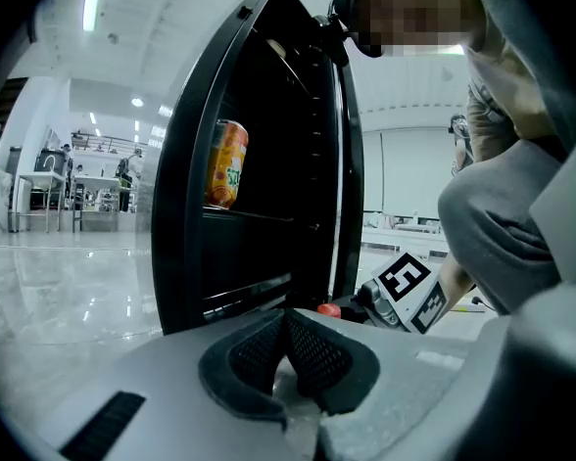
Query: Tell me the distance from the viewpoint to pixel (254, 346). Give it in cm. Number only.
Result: 6.7
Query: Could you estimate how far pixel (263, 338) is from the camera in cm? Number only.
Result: 7.4
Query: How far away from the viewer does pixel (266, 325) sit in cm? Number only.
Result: 7.8
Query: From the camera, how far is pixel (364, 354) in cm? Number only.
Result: 4.9
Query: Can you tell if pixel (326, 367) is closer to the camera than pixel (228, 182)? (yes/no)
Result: yes
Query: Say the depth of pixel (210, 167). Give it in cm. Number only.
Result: 15.1
